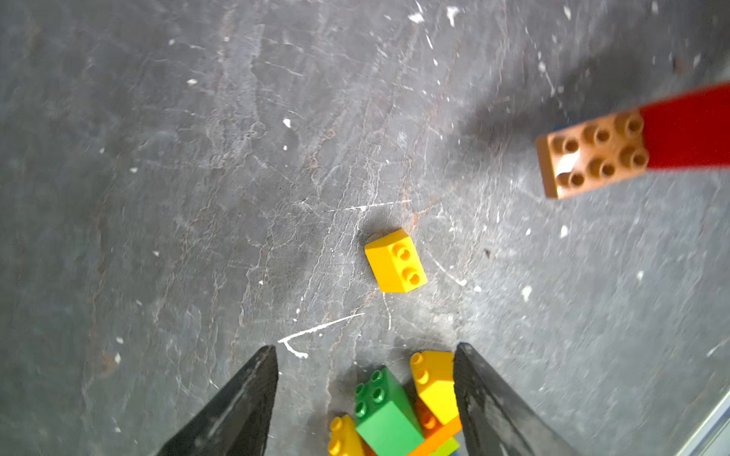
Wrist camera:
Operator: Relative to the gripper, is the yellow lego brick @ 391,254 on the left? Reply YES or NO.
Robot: NO
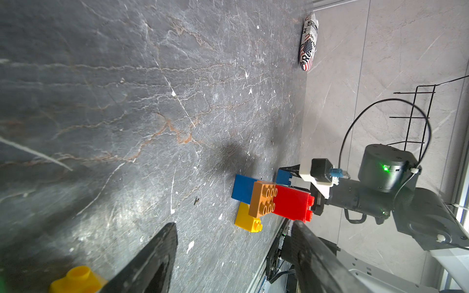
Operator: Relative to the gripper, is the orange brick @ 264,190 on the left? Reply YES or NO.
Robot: NO
